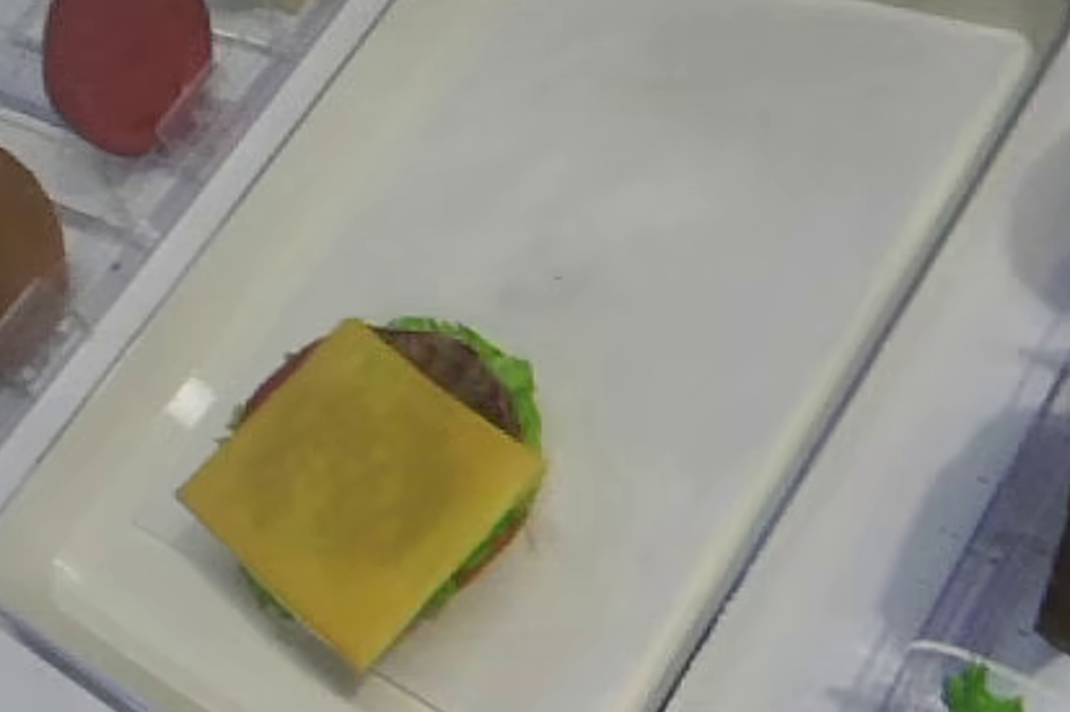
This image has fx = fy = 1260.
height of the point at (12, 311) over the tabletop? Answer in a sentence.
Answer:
It's 31 millimeters up.
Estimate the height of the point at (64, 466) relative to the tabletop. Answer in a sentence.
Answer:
It's 21 millimeters up.
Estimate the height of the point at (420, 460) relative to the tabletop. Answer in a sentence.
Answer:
Its height is 48 millimeters.
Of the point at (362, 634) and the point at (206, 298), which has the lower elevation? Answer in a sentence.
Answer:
It's the point at (206, 298).
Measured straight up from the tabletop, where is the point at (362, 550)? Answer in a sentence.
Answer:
It's 49 millimeters up.
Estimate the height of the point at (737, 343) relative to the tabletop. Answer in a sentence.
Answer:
It's 0 millimeters up.
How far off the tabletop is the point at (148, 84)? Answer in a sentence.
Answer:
Its height is 39 millimeters.
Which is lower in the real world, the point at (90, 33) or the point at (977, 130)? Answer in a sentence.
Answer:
The point at (977, 130) is lower.
